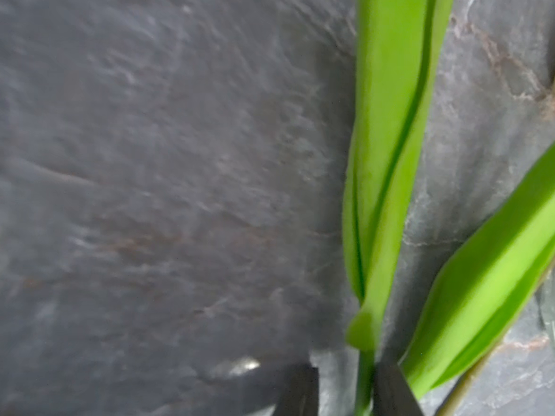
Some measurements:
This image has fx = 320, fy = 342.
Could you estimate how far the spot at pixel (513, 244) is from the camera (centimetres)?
7.7 centimetres
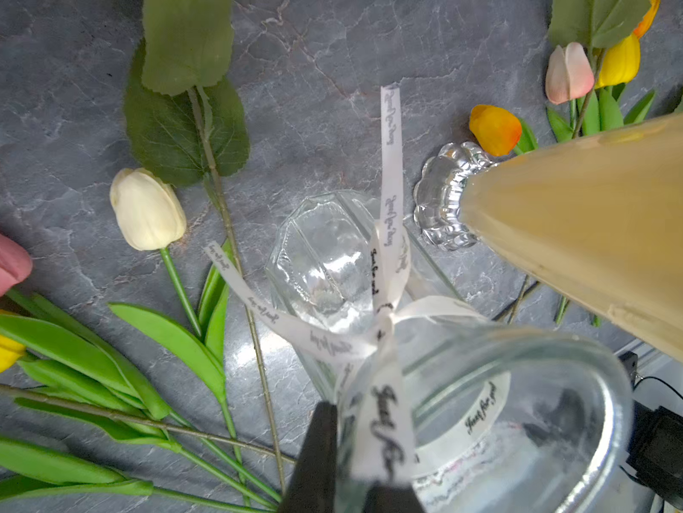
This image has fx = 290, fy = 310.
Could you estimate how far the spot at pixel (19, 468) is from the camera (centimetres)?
18.8 centimetres
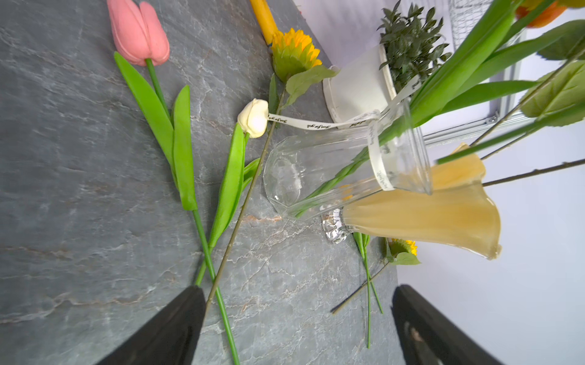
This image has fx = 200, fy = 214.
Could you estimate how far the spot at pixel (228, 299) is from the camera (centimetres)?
20.6 centimetres
